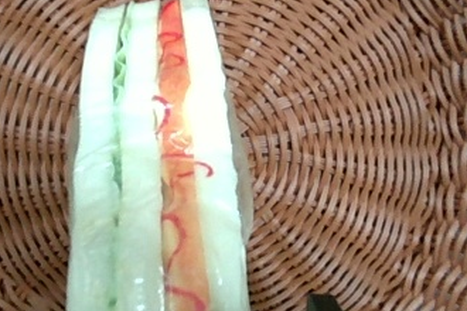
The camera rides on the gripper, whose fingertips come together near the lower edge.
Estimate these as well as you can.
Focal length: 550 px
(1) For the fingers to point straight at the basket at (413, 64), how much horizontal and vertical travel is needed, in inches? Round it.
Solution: The alignment correction needed for the basket at (413, 64) in the tool frame is 4 in right and 3 in up.
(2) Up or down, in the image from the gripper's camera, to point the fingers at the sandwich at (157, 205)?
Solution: Judging by the wrist camera, the tool tip reaches alignment with the sandwich at (157, 205) by moving up.
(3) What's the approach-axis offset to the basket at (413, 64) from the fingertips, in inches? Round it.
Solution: Looking down the gripper's axis, the fingertips are behind the basket at (413, 64) by 4 in.
